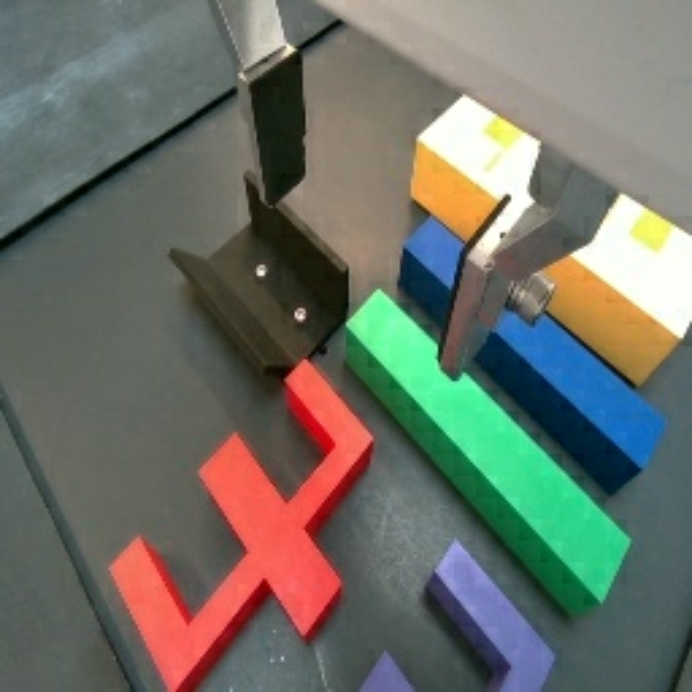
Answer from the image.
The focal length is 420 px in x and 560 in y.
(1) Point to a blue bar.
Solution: (555, 366)
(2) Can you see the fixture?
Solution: yes
